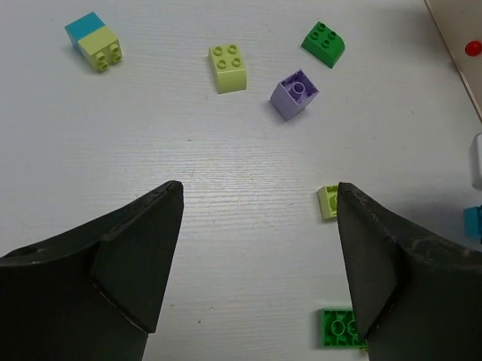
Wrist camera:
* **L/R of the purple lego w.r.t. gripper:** right
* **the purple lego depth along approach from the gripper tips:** 19.1 centimetres
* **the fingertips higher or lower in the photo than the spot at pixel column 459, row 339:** higher
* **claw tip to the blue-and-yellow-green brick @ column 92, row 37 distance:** 27.4 centimetres
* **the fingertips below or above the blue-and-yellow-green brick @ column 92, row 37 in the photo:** below
